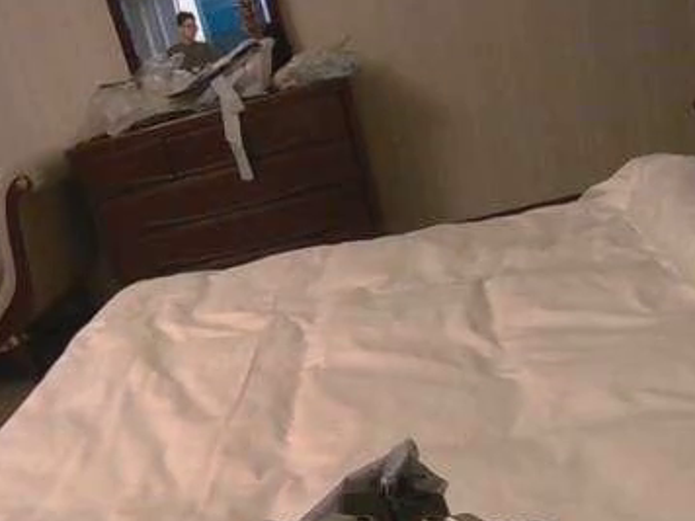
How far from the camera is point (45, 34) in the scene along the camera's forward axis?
3.49 metres

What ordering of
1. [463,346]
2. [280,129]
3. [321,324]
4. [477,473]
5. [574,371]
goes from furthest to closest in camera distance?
1. [280,129]
2. [321,324]
3. [463,346]
4. [574,371]
5. [477,473]

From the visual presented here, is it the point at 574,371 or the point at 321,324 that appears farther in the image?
the point at 321,324

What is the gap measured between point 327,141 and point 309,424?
7.421 ft

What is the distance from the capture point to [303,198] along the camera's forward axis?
315.5 cm

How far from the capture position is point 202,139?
3097 millimetres

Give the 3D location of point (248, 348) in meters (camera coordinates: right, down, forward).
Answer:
(-0.158, 0.142, 1.219)

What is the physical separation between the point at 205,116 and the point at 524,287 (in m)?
2.13

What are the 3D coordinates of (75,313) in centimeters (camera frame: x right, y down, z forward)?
(-132.4, 26.0, 370.2)

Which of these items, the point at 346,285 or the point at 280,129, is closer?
the point at 346,285

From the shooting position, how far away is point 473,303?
119.5cm

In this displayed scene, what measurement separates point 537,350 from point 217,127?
2327mm

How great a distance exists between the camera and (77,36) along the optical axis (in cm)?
349.0

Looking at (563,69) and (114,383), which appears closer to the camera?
(114,383)

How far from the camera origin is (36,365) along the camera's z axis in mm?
3153

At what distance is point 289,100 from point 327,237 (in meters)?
0.56

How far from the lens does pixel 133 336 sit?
55.76 inches

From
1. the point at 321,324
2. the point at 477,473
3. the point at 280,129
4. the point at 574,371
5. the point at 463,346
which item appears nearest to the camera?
the point at 477,473

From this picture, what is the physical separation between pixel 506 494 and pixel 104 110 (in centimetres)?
282.5

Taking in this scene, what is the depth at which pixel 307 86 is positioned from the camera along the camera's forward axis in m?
3.03

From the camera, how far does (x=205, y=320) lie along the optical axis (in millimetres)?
1430

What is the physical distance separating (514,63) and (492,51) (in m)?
0.11

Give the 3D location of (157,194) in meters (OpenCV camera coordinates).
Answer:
(-0.781, -0.268, 3.173)
